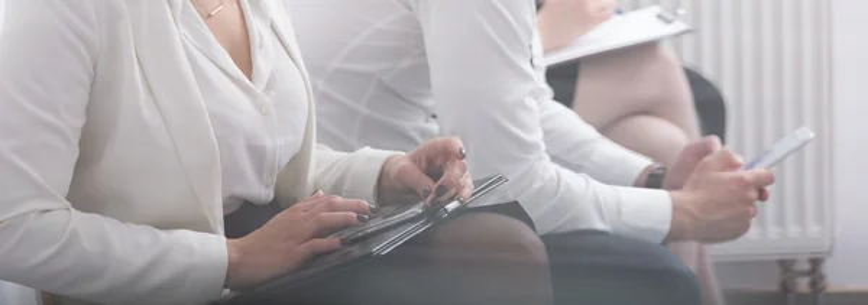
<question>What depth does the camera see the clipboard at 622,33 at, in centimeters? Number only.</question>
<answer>270.0</answer>
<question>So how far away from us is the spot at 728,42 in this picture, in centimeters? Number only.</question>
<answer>269.3</answer>
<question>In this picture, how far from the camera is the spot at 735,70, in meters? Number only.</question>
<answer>2.708</answer>
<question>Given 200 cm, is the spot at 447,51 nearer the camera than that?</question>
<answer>no</answer>
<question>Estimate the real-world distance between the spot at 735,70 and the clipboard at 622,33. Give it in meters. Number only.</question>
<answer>0.203</answer>
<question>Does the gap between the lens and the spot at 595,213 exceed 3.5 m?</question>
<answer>no</answer>
